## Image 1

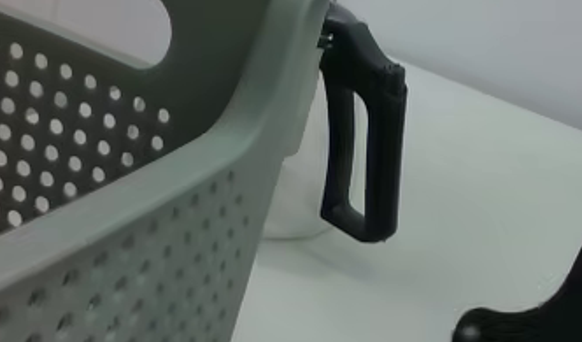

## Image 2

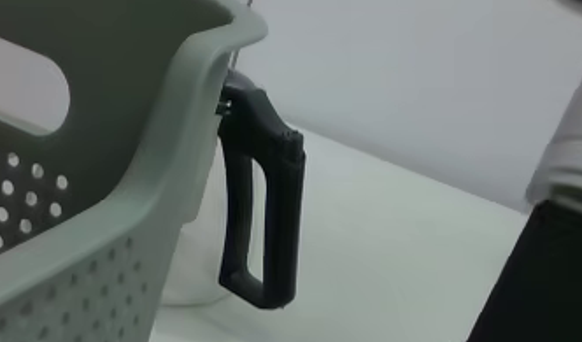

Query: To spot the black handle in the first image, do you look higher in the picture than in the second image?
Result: Yes
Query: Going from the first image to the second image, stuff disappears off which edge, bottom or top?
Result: Bottom
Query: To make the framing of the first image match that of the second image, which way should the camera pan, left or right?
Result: Right
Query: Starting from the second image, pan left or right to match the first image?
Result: Left
